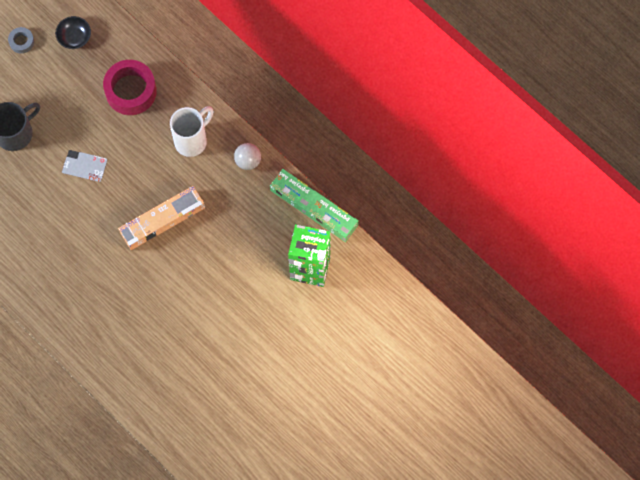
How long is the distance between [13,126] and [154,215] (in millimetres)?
378

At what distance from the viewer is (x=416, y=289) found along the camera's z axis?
3772mm

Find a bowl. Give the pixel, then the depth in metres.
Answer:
(73, 32), 3.941 metres

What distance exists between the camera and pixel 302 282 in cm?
377.5

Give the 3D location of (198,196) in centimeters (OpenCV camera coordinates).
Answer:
(-25.6, -9.2, 379.6)

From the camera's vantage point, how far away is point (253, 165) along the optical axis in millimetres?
3814

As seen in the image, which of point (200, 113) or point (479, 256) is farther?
point (479, 256)

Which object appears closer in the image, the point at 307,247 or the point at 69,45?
the point at 307,247

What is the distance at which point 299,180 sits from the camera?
3803 millimetres

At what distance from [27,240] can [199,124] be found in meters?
0.44

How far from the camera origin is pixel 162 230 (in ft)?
12.47

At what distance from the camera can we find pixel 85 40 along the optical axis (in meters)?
3.93

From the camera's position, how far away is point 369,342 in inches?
147.24

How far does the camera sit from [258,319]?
3.75 meters

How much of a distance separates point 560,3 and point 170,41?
1009 millimetres

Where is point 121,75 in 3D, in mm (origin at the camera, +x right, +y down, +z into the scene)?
(-429, -356, 3901)

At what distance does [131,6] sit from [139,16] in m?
0.04

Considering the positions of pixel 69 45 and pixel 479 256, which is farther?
pixel 479 256
